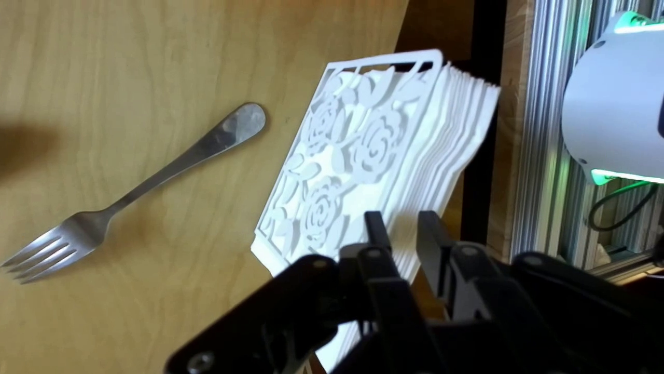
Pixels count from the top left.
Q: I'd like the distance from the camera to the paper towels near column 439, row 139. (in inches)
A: About 7.0 inches from the camera.
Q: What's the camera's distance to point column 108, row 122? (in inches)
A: 10.4 inches or so.
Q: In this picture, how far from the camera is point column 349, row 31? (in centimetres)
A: It's roughly 31.6 centimetres from the lens.
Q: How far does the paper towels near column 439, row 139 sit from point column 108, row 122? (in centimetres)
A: Around 22.6 centimetres.
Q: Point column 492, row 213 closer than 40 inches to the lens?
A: Yes.
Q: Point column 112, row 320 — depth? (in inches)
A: Close to 11.8 inches.
